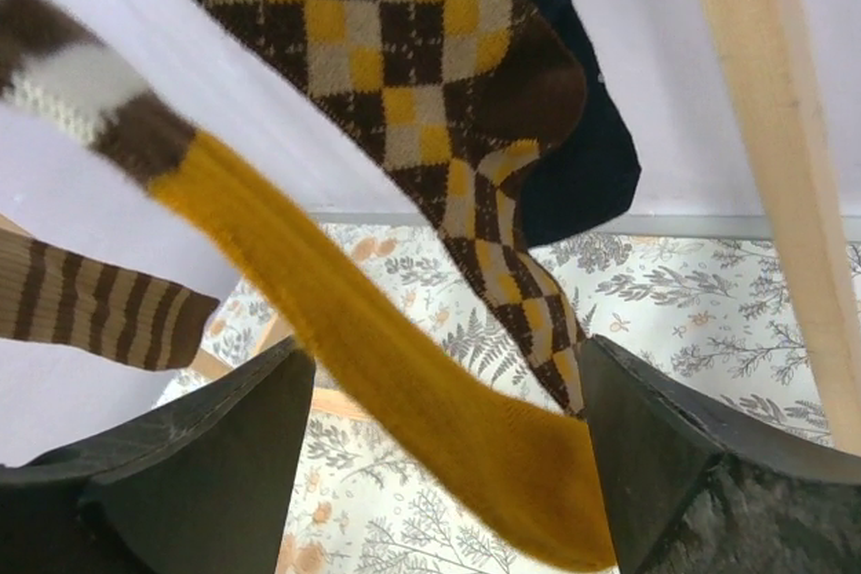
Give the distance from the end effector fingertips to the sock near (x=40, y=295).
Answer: From the end effector fingertips to the sock near (x=40, y=295) it is 369 mm.
